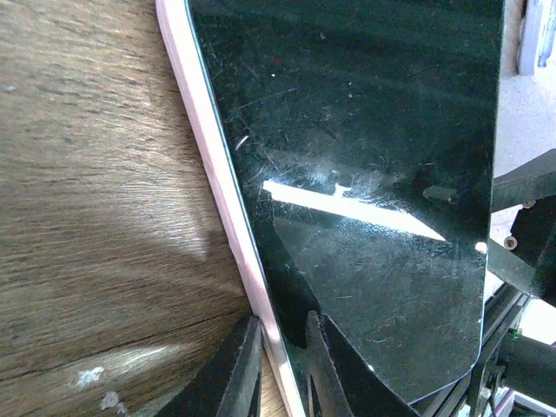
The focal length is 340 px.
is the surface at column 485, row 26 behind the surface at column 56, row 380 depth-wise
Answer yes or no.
yes
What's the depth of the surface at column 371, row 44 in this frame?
about 8 centimetres
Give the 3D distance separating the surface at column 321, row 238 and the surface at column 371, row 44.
about 5 centimetres
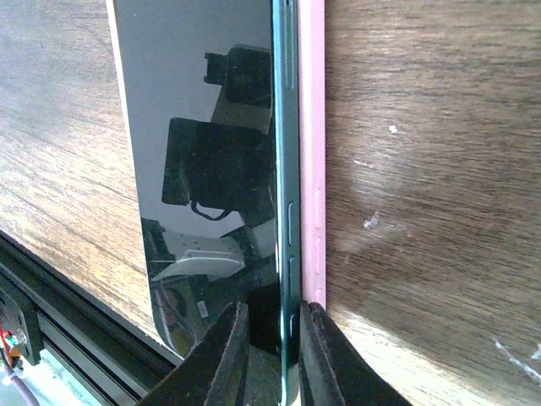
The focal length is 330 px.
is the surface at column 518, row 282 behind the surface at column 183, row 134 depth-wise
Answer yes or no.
no
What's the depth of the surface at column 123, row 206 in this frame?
about 16 centimetres
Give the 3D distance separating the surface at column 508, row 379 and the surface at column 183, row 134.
about 11 centimetres
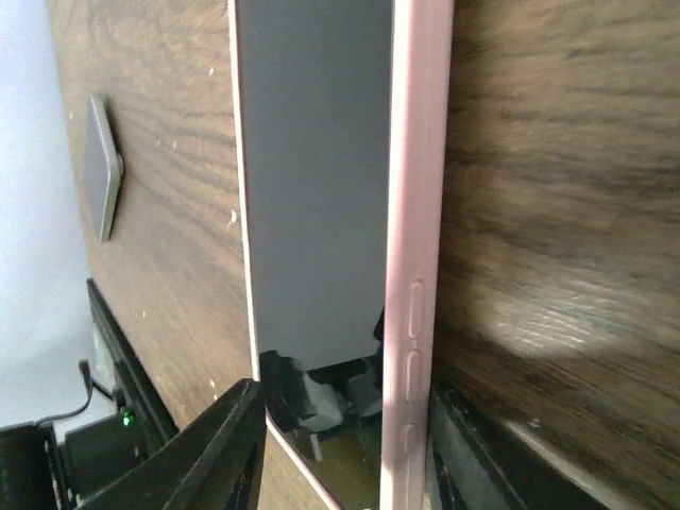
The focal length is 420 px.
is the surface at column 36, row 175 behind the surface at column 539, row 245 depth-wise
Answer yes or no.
yes
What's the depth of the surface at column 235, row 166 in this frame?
about 16 centimetres
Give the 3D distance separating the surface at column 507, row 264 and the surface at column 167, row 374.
about 30 centimetres
